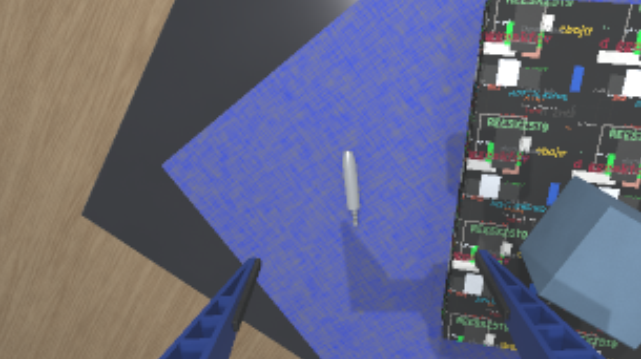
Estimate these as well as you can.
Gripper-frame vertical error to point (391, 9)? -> up: 9.5 centimetres
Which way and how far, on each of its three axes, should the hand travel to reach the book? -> right: 14.1 centimetres, up: 3.1 centimetres, forward: 8.0 centimetres
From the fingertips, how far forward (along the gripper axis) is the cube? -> 2.2 centimetres
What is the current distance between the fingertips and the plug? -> 13.1 centimetres
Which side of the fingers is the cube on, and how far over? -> right: 11.7 centimetres
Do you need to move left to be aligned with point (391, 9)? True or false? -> false
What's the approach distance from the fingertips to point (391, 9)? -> 14.3 centimetres
